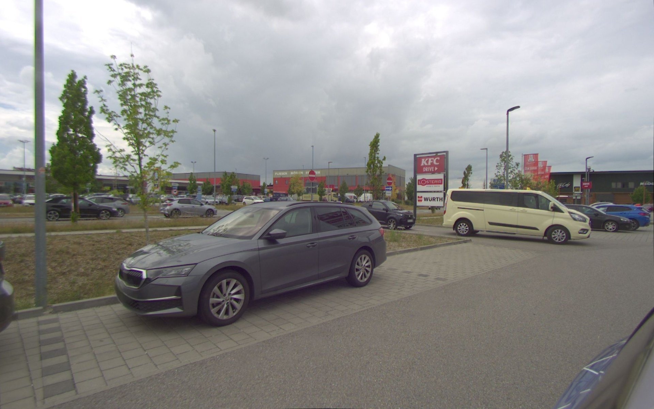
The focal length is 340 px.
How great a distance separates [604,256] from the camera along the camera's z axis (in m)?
9.32

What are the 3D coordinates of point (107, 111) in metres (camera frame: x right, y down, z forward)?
(-5.68, -2.25, 8.92)

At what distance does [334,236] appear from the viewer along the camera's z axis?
5.39 m

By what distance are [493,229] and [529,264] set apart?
587cm

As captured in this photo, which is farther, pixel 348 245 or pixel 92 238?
pixel 92 238

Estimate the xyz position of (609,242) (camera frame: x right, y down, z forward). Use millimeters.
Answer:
(10842, 1525, 12755)

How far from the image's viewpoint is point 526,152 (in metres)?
34.0

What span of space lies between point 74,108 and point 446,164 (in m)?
19.9

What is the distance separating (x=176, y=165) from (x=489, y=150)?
35.4 m

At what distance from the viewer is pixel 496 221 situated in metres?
13.6

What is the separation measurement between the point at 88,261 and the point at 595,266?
1394 cm

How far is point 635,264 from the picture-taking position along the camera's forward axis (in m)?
8.06

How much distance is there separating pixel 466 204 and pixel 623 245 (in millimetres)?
5301

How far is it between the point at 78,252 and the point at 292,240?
9.44 metres

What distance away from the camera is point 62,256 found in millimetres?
10334

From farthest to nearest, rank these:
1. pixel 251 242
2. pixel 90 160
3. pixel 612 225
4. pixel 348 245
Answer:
pixel 612 225 > pixel 90 160 > pixel 348 245 > pixel 251 242

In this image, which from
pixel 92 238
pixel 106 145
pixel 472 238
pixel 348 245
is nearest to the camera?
pixel 348 245

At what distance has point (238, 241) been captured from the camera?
169 inches

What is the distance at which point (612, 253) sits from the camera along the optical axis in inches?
393

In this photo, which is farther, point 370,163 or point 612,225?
point 370,163

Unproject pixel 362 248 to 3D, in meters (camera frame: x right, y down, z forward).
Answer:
(0.71, 0.82, 5.99)

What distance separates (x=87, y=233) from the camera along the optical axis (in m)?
12.0

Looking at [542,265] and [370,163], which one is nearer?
[542,265]
